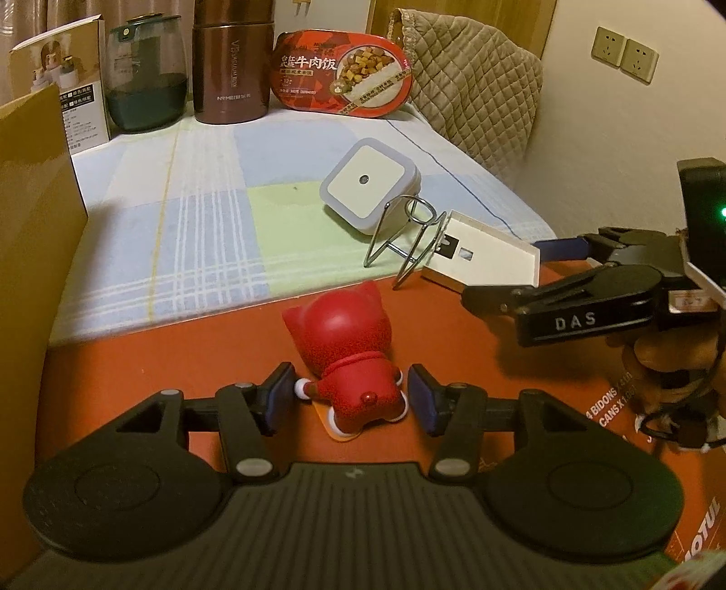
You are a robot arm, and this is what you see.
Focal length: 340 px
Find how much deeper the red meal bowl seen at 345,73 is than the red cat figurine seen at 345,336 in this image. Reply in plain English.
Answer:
My estimate is 27.5 cm.
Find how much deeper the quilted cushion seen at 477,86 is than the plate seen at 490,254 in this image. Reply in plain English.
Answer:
My estimate is 31.4 cm.
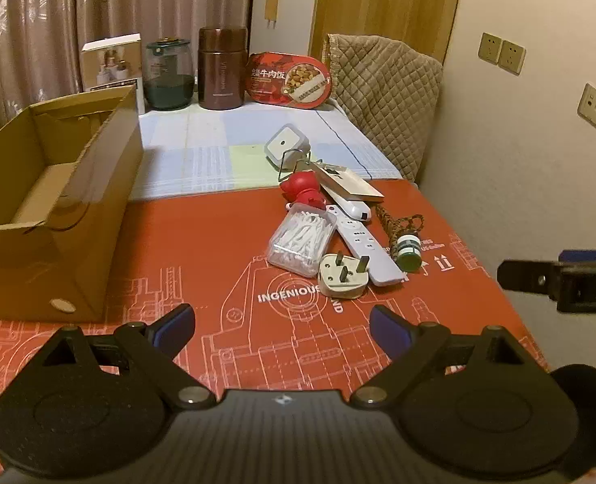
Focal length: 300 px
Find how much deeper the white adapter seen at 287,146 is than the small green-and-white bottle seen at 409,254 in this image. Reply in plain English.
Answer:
My estimate is 12.1 cm.
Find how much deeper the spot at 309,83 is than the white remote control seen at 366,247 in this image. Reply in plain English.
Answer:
My estimate is 29.8 cm.
